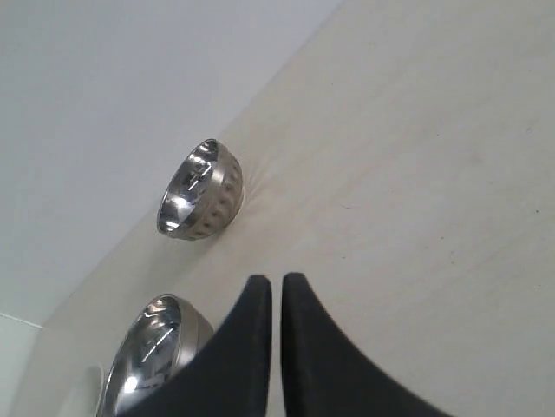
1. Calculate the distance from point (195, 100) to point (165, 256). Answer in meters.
0.253 meters.
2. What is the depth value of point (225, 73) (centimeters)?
66.4 centimeters.
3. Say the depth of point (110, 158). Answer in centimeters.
75.0 centimeters.
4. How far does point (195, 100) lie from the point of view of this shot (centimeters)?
69.0 centimeters.
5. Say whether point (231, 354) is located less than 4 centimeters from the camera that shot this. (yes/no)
No.
